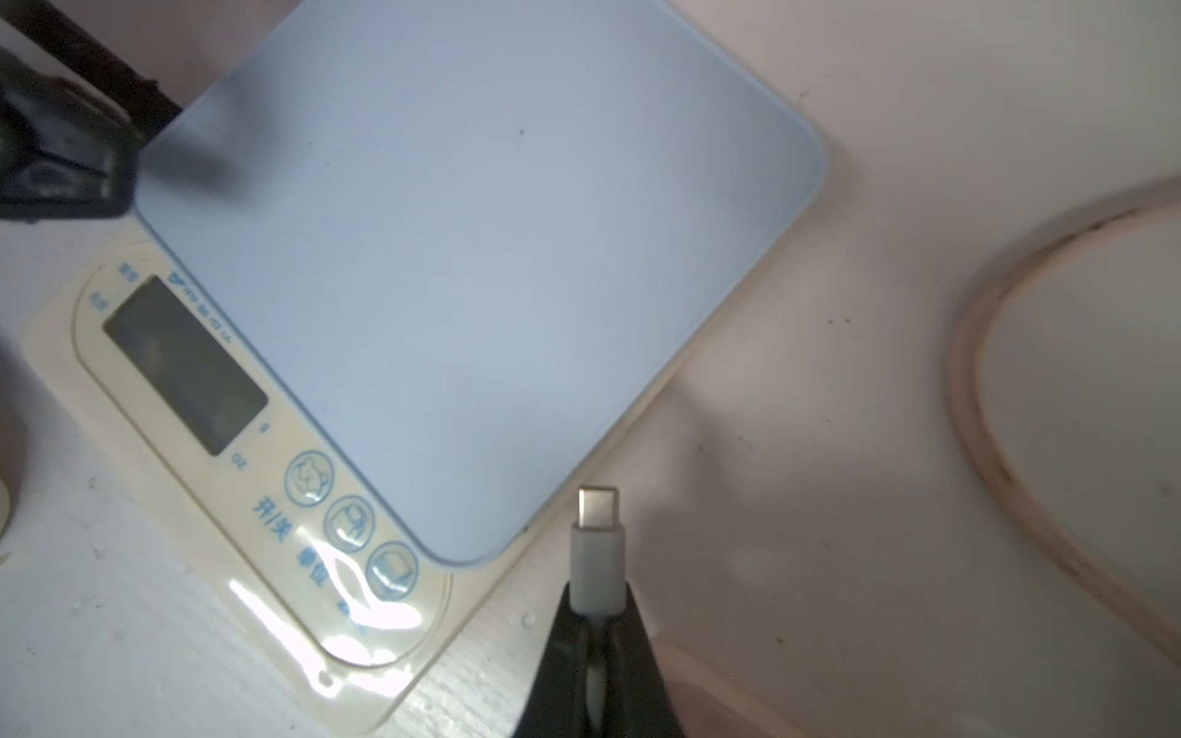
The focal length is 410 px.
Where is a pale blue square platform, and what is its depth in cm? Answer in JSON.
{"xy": [472, 256], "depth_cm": 9.8}
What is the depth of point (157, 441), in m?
0.110
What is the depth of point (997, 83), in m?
0.133
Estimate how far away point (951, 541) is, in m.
0.114
